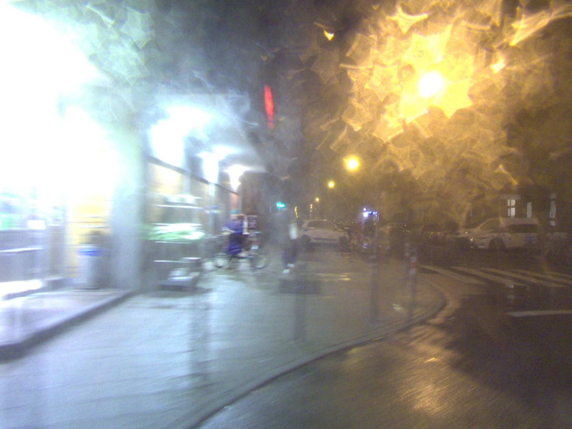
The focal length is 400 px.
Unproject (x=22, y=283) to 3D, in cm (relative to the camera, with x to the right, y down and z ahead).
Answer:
(-383, 96, 575)

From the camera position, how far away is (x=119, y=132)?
22.3 ft

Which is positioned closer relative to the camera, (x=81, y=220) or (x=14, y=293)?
(x=14, y=293)

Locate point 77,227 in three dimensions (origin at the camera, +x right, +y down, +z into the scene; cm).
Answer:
(-343, 21, 652)

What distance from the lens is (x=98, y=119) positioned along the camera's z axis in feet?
22.4

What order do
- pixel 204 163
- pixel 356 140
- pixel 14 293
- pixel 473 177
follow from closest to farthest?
1. pixel 14 293
2. pixel 204 163
3. pixel 473 177
4. pixel 356 140

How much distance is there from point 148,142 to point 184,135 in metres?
2.62

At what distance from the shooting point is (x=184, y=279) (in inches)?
294

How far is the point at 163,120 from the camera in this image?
7771mm

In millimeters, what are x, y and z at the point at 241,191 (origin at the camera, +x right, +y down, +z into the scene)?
(-2253, -1151, 20429)

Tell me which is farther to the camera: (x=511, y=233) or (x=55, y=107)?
(x=511, y=233)

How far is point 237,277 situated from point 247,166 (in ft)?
29.0

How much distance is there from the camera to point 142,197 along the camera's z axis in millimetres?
7038

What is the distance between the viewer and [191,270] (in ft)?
26.3

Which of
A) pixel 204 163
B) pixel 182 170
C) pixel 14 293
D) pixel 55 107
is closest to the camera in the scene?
pixel 14 293

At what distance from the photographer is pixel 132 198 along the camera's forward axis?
6.88 metres

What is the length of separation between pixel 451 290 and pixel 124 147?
7.08 metres

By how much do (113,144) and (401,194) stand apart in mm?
61617

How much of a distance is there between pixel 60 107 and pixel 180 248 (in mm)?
3262

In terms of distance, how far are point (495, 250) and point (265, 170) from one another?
12.8 m

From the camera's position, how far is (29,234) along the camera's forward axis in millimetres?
5867

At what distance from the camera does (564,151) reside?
2686cm

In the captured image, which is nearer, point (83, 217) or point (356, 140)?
point (83, 217)
